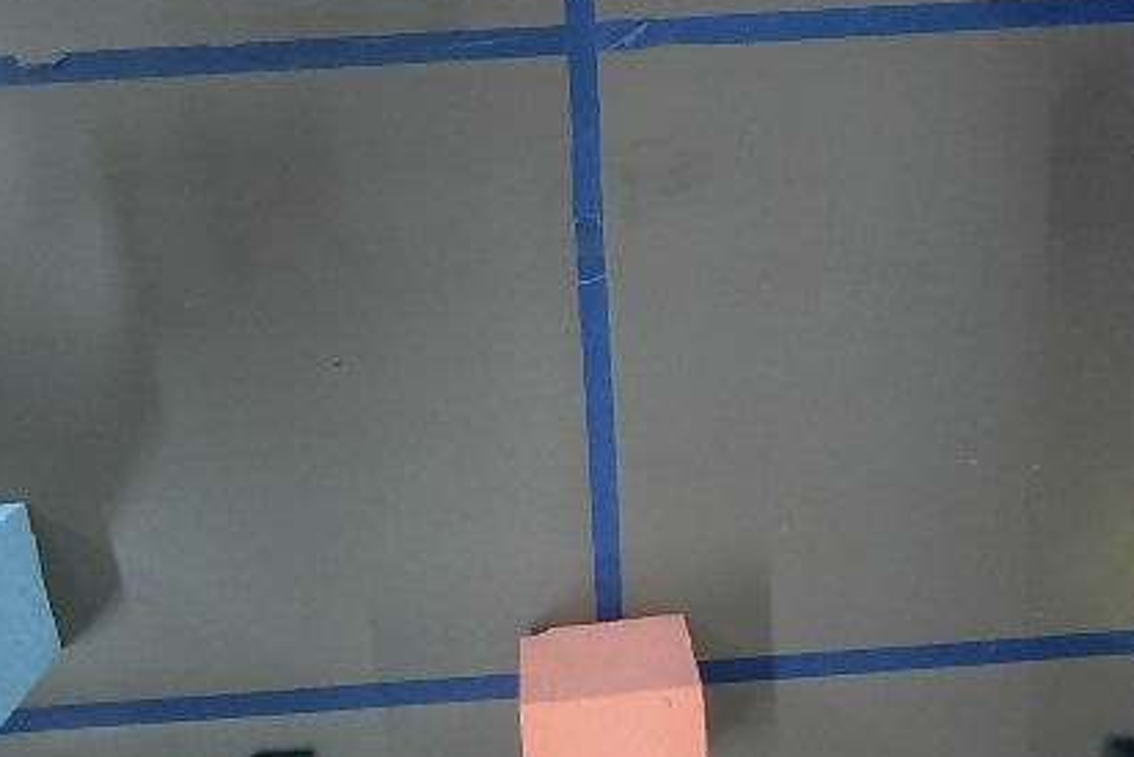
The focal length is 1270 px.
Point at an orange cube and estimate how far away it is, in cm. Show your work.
Position in the image: (612, 711)
Edges: (525, 746), (703, 730)
Span in pixels = sqrt((703 - 525)**2 + (746 - 730)**2) = 179 px
Real span ~ 6.0 cm
Distance = focal length * real span / span in pixels = 1270 * 6.0 / 179 = 42.6 cm
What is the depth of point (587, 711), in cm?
42.3
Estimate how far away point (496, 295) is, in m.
0.46
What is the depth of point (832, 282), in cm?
45.9
